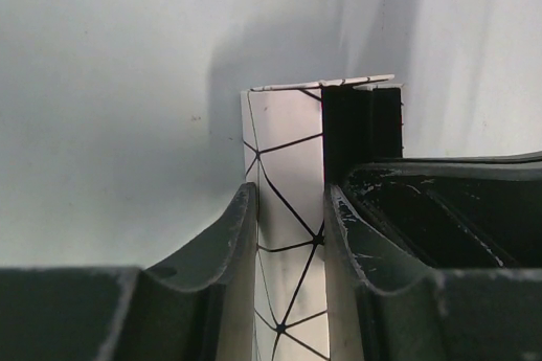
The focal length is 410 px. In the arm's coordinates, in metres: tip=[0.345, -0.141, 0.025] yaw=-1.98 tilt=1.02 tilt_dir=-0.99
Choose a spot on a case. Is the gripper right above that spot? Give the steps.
Case: pixel (284, 142)
Where the gripper would land: (292, 183)
Offset right in the picture ≈ -0.009 m
Offset up in the picture ≈ 0.016 m
Picture right, in the arm's axes = (cos(yaw), sin(yaw)) = (cos(-1.98), sin(-1.98)) = (-0.398, -0.917)
Picture up, in the arm's axes = (-sin(yaw), cos(yaw)) = (0.917, -0.398)
Move = offset right · picture right + offset up · picture up = -0.009 · (-0.398, -0.917) + 0.016 · (0.917, -0.398) = (0.018, 0.002) m
Target = tip + move = (0.345, -0.141) + (0.018, 0.002) = (0.363, -0.139) m
Length of the move = √(0.018² + 0.002²) = 0.018 m
Lined up (within 0.02 m)? 0.018 < 0.02, so yes
